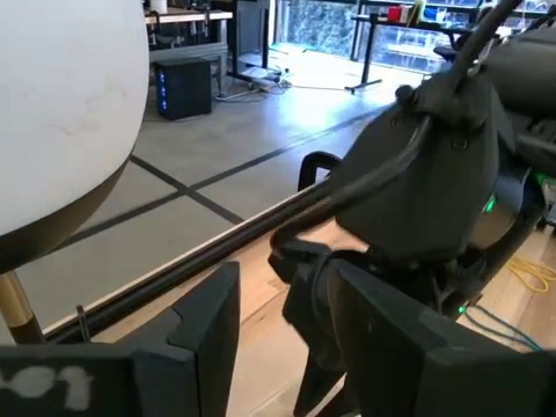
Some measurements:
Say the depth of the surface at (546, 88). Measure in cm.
approx. 19.1 centimetres

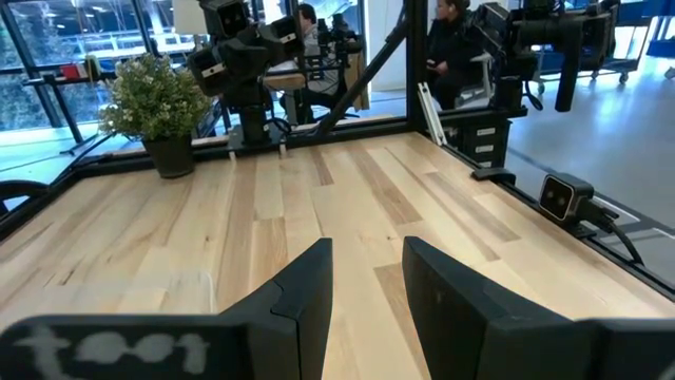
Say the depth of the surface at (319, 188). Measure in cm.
approx. 55.9 centimetres

